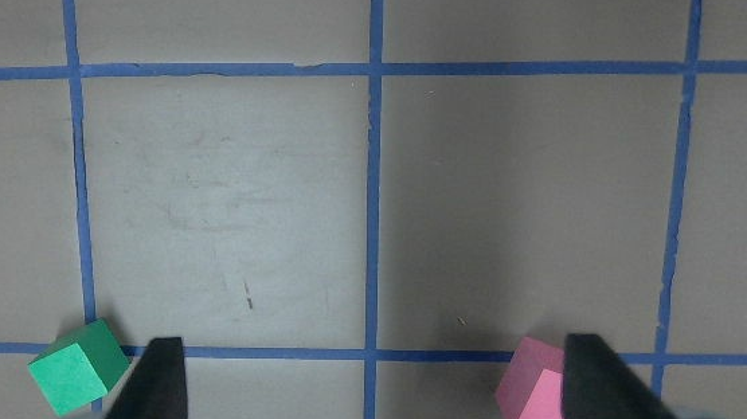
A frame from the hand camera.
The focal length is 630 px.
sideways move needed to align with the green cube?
left by 214mm
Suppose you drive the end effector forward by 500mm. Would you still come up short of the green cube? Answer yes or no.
no
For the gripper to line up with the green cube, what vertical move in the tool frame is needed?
down by 165mm
